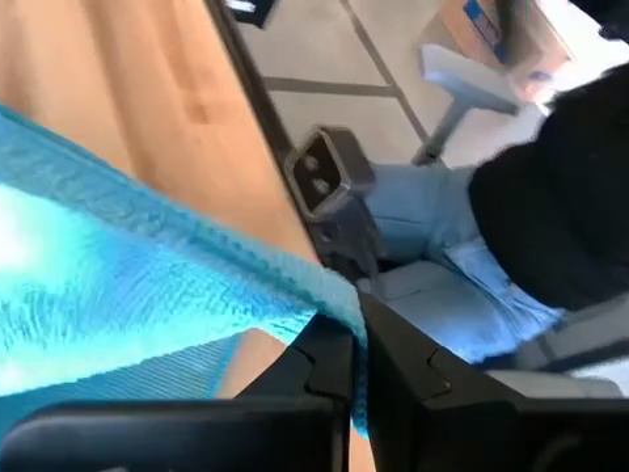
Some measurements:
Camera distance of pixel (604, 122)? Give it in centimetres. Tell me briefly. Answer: The depth of pixel (604, 122) is 56.9 centimetres.
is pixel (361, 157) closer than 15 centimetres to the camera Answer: No
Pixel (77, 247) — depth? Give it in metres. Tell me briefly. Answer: The depth of pixel (77, 247) is 0.124 metres.
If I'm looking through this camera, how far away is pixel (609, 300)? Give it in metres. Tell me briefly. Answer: The distance between the lens and pixel (609, 300) is 0.622 metres.
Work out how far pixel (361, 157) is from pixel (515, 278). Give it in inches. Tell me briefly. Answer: The distance separating pixel (361, 157) and pixel (515, 278) is roughly 20.9 inches.
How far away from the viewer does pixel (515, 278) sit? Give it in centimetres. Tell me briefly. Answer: The z-distance from the camera to pixel (515, 278) is 68.2 centimetres.
